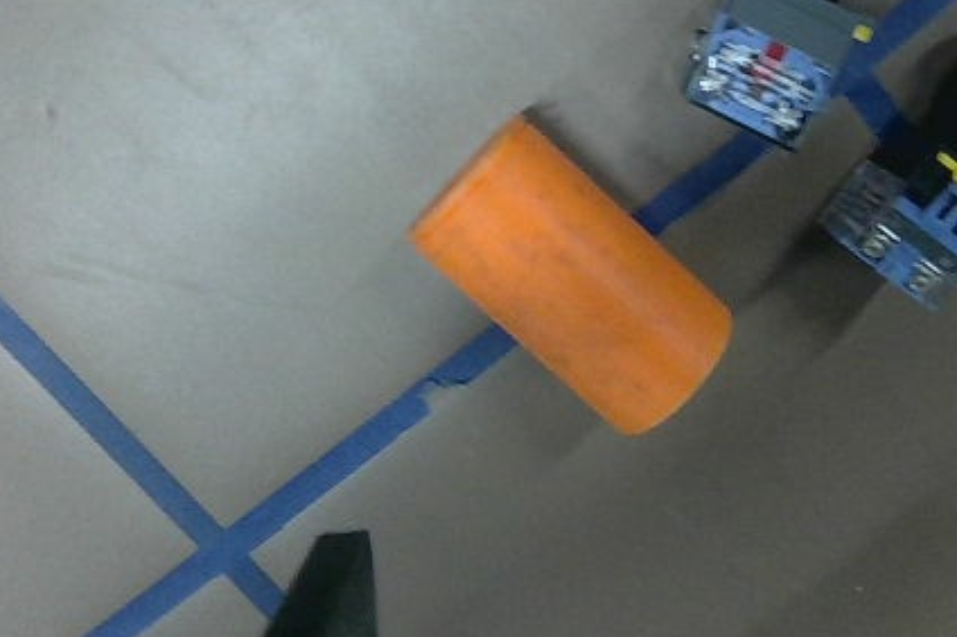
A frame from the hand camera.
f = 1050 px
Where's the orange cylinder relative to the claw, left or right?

Left.

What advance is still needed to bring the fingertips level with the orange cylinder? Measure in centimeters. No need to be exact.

10 cm.

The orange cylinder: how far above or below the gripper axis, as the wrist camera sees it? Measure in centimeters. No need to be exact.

Up: 3 cm.

